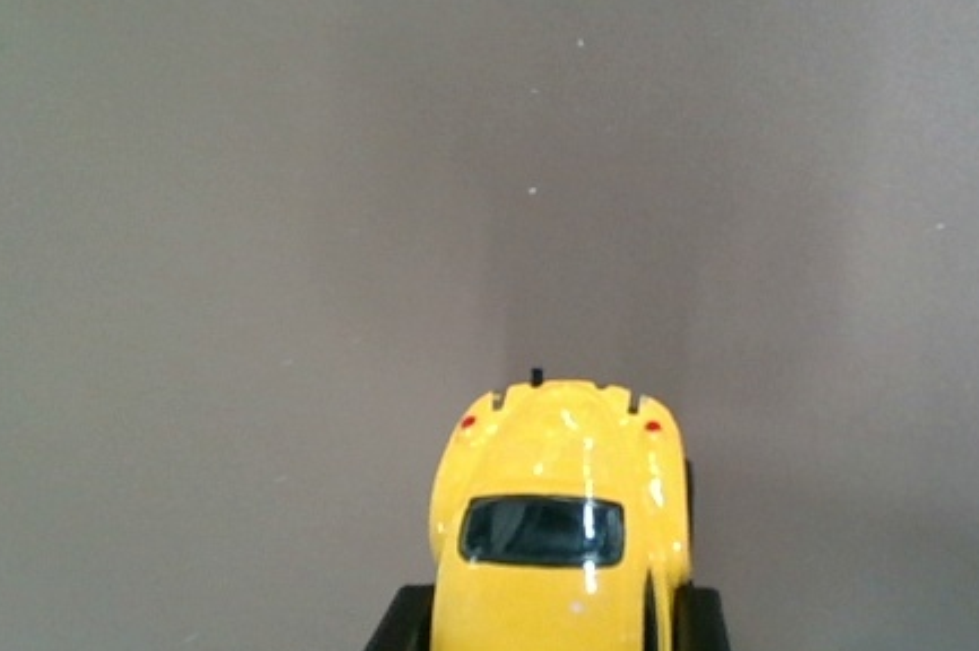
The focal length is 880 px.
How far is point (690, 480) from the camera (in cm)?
22.7
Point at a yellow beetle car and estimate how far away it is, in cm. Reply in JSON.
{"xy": [561, 502], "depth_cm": 13.6}
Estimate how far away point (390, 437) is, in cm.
25.4
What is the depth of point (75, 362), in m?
0.278
